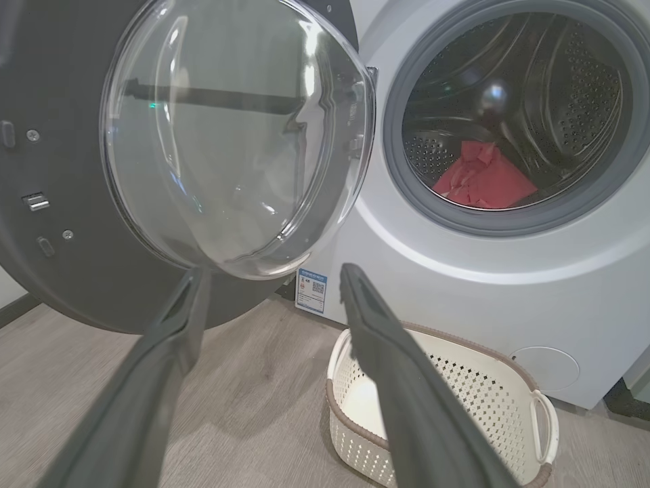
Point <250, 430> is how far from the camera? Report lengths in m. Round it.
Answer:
I'd say 0.58 m.
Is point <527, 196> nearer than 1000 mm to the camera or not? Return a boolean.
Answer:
True
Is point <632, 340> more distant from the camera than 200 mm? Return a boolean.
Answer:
True
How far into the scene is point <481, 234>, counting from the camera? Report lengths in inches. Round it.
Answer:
I'd say 22 in.
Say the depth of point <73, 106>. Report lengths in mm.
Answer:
Roughly 202 mm.
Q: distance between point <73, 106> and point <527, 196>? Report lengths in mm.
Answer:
The distance is about 623 mm.
